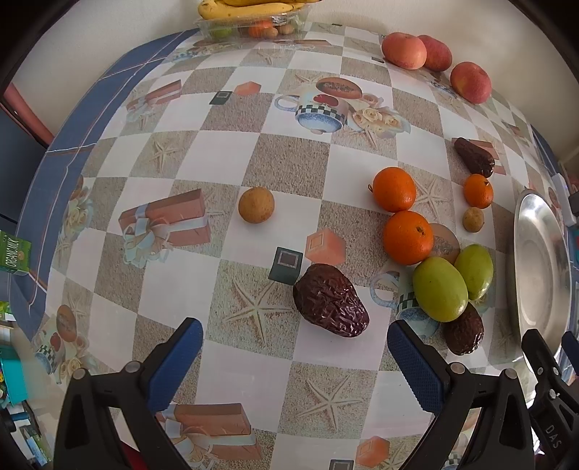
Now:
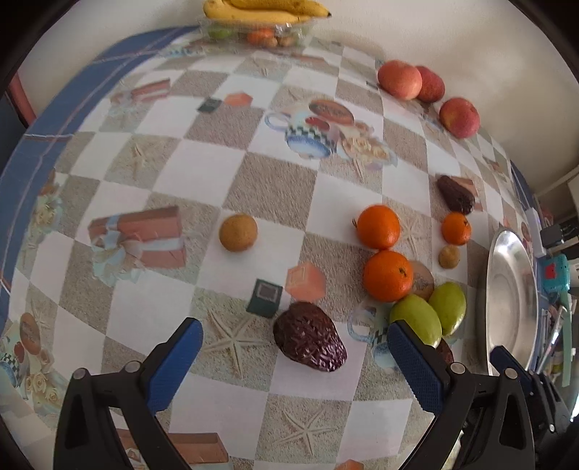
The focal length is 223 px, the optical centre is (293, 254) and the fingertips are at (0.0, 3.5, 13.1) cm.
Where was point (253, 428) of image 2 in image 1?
[277, 399]
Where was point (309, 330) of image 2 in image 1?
[325, 289]
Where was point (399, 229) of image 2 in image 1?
[415, 190]
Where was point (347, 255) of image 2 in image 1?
[366, 220]
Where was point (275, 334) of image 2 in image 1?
[295, 298]
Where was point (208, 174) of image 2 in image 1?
[226, 158]
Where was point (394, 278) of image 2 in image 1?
[412, 237]
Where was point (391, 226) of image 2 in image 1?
[405, 186]
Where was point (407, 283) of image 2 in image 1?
[426, 242]
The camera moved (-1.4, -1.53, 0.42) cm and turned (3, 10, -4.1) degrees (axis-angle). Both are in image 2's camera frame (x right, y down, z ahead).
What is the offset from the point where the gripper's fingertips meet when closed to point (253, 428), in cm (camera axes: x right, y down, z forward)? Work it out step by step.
Match in image 1: (277, 399)
Lens distortion: too large to triangulate
Estimated depth ~ 12.2 cm
Right of the camera ~ -2.8 cm
Down from the camera ~ 12.5 cm
From the fingertips = (right, down, depth) - fingertips = (-2.8, 12.5, 12.2) - (0.0, 3.5, 13.1) = (-2.8, 9.0, -0.9) cm
Between the fingers? no
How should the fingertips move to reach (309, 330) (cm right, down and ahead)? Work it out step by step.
Match in image 1: (325, 289)
Lens distortion: too large to triangulate
Estimated depth ~ 12.0 cm
Right of the camera ~ 0.9 cm
Down from the camera ~ 4.3 cm
From the fingertips = (right, down, depth) - fingertips = (0.9, 4.3, 12.0) - (0.0, 3.5, 13.1) = (0.9, 0.8, -1.1) cm
Between the fingers? yes
